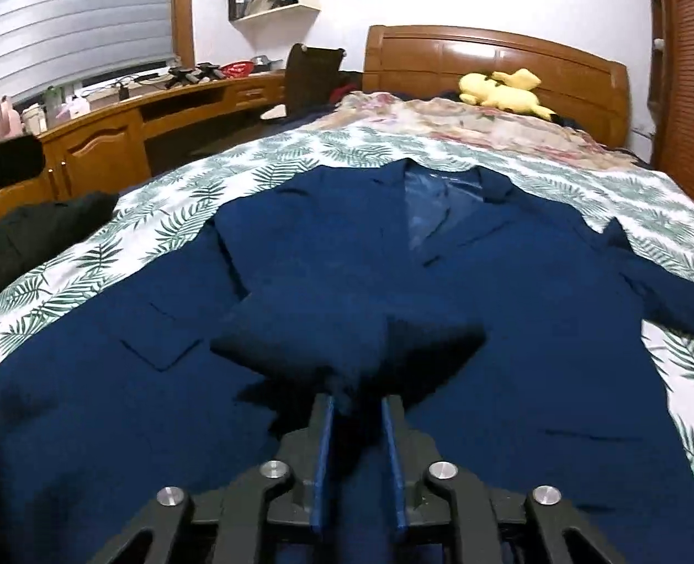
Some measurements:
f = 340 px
**Question:** Between the spot at [202, 104] and the wooden desk at pixel [100, 135], which is further from where the shot was taken?
**Answer:** the spot at [202, 104]

**Question:** Guess how far the spot at [120, 221] is from the lens.
**Answer:** 51 centimetres

**Question:** how far away is the spot at [303, 91] from the camera in this shot
**Answer:** 129 centimetres

**Question:** i need the depth for the spot at [291, 86]
**Answer:** 120 centimetres

**Question:** Where along the depth axis is the spot at [446, 48], counting from the camera?
**Answer:** 140 centimetres

**Question:** Work out how far the spot at [408, 111] is from the camera's viewpoint.
**Answer:** 130 centimetres

**Question:** Guess how far the spot at [428, 51] is from the lens.
**Answer:** 145 centimetres

